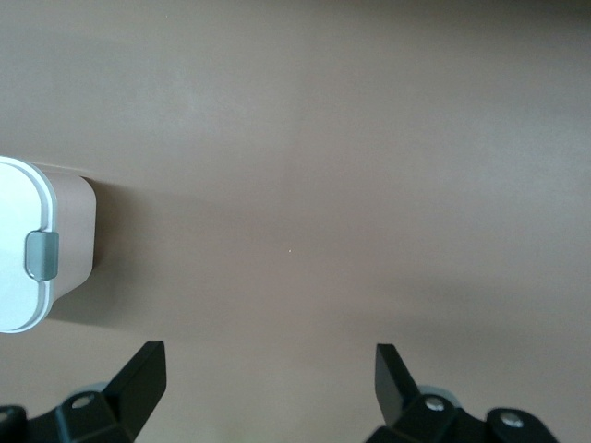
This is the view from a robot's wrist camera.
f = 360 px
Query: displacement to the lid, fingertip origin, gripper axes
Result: 12.5 inches left, then 0.1 inches up, then 11.0 inches forward
